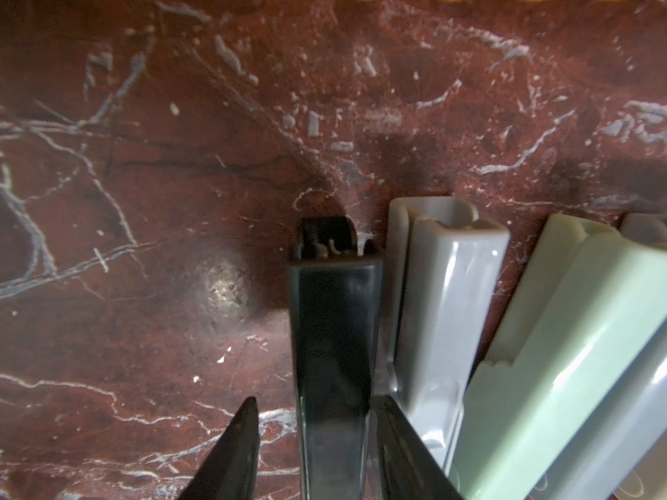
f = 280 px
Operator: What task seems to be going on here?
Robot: The gripper seems to be lining up to pick up the black plastic piece.
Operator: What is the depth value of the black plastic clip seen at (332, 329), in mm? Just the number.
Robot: 81
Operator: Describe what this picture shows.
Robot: A close view from above of glossy, long plastic pieces in black, grey and pale green on a reddish-brown marbled surface, with two dark gripper fingers at the bottom edge.
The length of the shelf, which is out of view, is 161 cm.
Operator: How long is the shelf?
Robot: 161 cm
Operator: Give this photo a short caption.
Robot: Gripper over long plastic pieces on marbled stone
